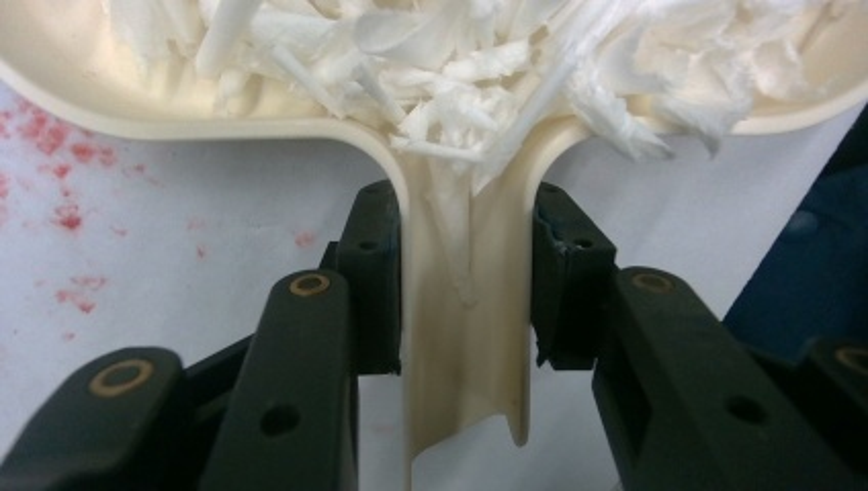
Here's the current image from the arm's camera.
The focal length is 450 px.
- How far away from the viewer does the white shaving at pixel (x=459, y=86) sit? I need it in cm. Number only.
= 8.6
